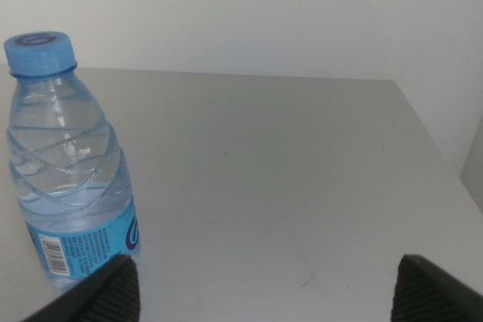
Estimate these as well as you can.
The vertical direction in the picture that takes the blue cap at column 40, row 51 to the bottle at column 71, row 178 is down.
In the image, the sideways direction away from the bottle for the gripper is right.
In the image, the sideways direction toward the blue cap at column 40, row 51 for the gripper is left.
